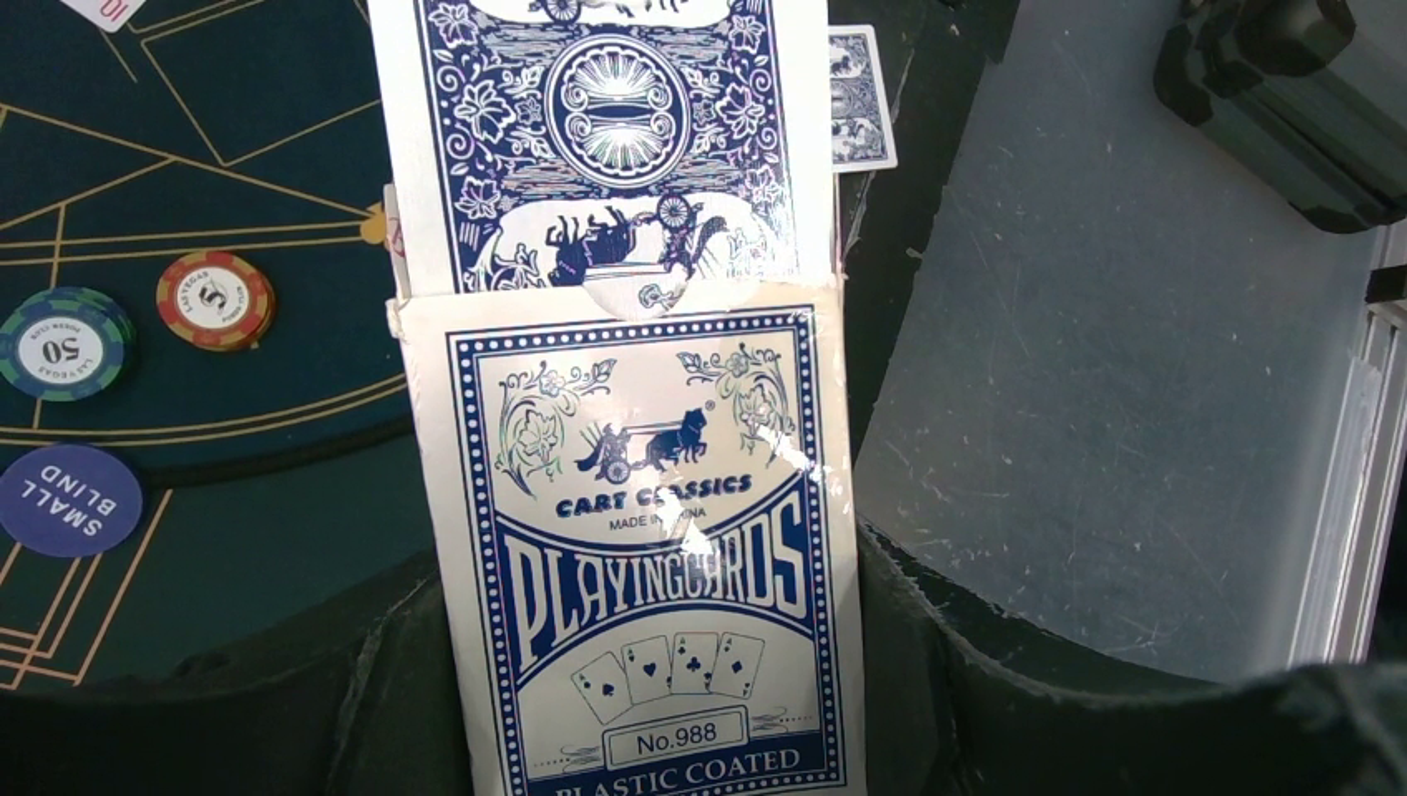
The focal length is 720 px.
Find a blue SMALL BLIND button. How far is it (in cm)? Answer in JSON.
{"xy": [72, 499], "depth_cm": 28.4}
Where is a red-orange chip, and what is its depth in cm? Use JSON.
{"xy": [216, 299], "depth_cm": 29.7}
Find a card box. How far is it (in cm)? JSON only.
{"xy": [647, 566], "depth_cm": 10.5}
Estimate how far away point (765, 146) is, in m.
0.108
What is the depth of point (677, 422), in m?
0.106
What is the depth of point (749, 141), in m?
0.107
